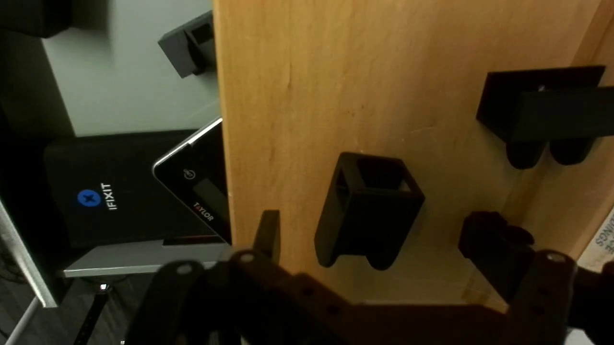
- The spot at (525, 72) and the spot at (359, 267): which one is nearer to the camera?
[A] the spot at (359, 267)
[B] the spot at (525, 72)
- [B] the spot at (525, 72)
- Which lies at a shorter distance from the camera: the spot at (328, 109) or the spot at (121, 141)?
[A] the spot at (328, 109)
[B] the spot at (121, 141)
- [A] the spot at (328, 109)
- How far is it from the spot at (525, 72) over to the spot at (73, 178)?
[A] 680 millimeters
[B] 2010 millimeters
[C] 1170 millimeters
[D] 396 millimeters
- [D] 396 millimeters
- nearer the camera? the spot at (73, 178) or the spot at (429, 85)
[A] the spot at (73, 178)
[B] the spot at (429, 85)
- [B] the spot at (429, 85)
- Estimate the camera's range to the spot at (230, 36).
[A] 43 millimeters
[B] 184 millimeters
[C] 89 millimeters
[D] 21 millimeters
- [B] 184 millimeters
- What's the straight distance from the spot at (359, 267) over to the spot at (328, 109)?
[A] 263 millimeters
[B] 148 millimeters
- [B] 148 millimeters
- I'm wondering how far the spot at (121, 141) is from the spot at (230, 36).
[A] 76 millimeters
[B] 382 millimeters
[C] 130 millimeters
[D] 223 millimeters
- [D] 223 millimeters
